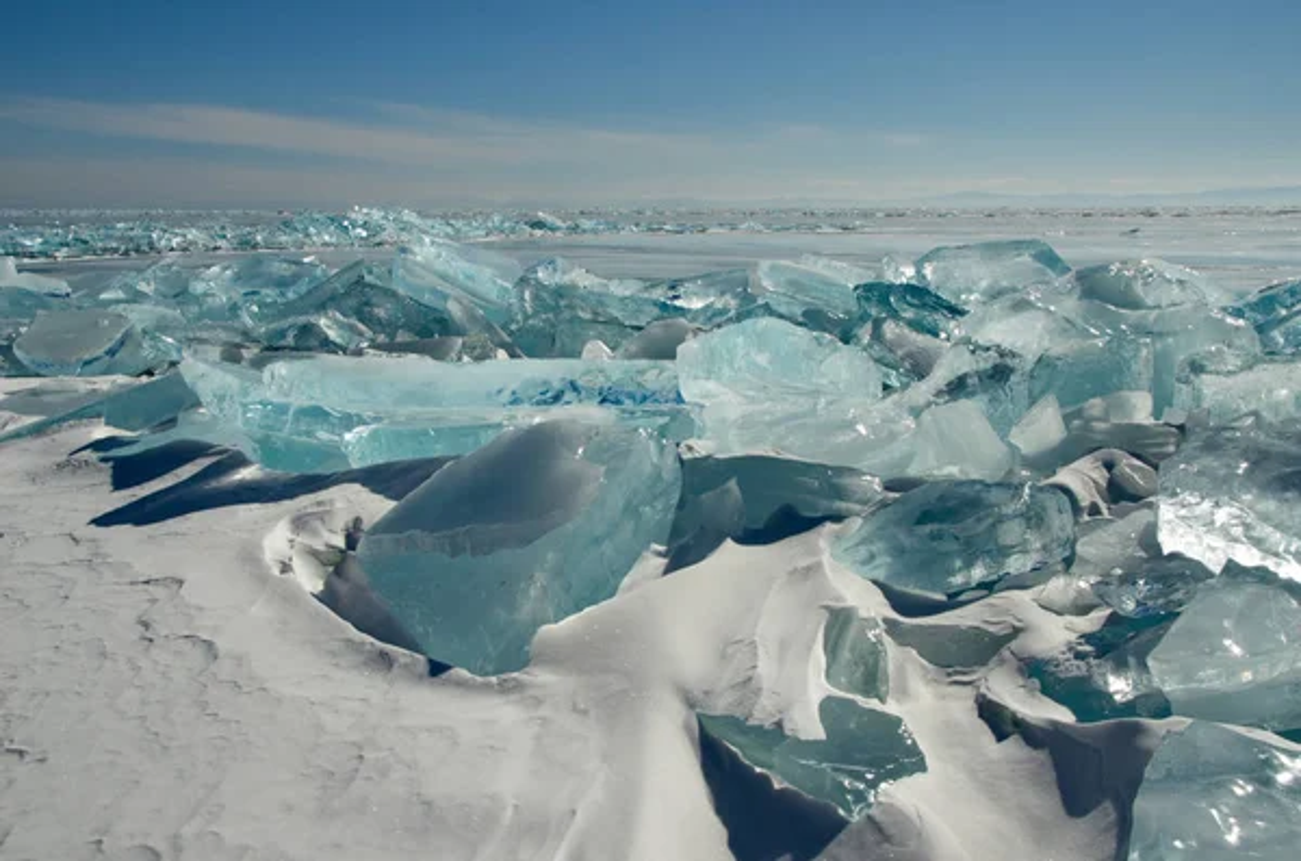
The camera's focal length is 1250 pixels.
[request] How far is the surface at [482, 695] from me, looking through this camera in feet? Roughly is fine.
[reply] That's 8 ft.
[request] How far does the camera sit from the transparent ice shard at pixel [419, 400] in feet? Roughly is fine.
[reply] 12 ft from the camera.
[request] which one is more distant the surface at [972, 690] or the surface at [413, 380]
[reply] The surface at [413, 380] is further away.
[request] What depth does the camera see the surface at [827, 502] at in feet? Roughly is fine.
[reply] The surface at [827, 502] sits about 10 ft away.
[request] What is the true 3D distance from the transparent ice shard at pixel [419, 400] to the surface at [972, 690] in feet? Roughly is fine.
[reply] About 6 ft.
